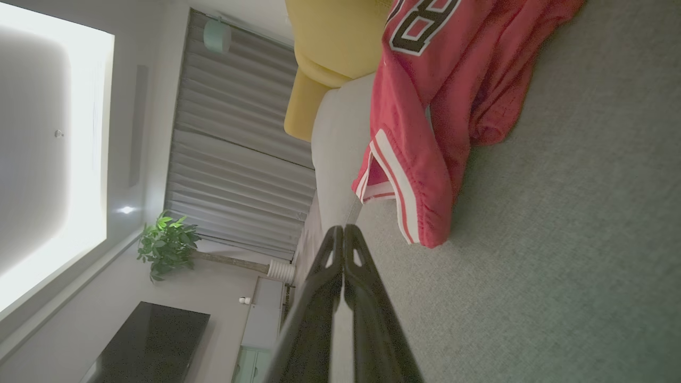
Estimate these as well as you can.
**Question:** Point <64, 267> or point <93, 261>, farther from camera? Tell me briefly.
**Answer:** When point <64, 267> and point <93, 261> are compared by camera distance, the farther is point <93, 261>.

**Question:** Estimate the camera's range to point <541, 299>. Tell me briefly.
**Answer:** In this image, the depth of point <541, 299> is roughly 0.4 ft.

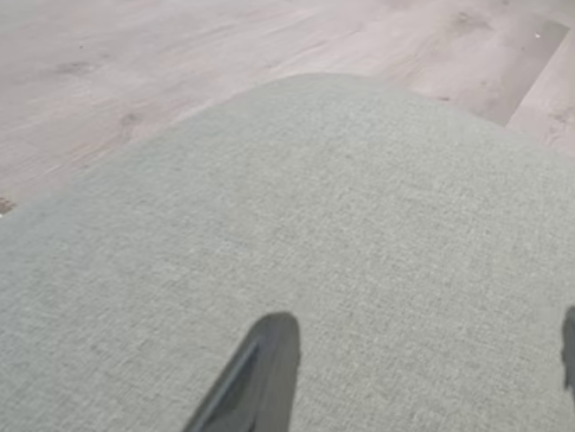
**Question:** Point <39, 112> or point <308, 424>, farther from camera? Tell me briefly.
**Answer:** When point <39, 112> and point <308, 424> are compared by camera distance, the farther is point <39, 112>.

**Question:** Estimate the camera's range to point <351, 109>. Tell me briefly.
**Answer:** In this image, the depth of point <351, 109> is roughly 1.6 ft.

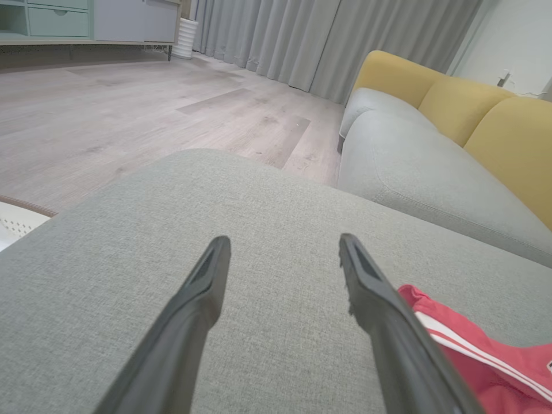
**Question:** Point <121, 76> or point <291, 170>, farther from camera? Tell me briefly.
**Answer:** When point <121, 76> and point <291, 170> are compared by camera distance, the farther is point <121, 76>.

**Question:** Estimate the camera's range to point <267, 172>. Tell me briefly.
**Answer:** In this image, the depth of point <267, 172> is roughly 1.6 ft.

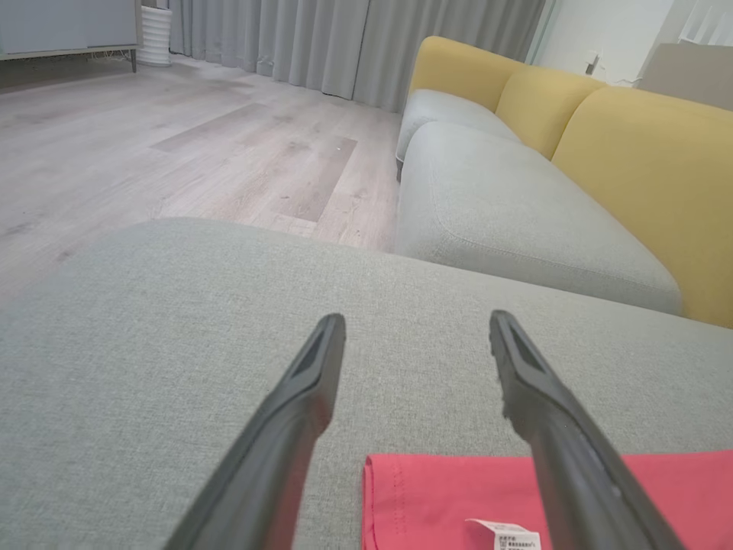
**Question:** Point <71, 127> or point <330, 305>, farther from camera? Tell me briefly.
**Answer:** When point <71, 127> and point <330, 305> are compared by camera distance, the farther is point <71, 127>.

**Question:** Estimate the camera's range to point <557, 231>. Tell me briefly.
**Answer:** In this image, the depth of point <557, 231> is roughly 2.4 ft.

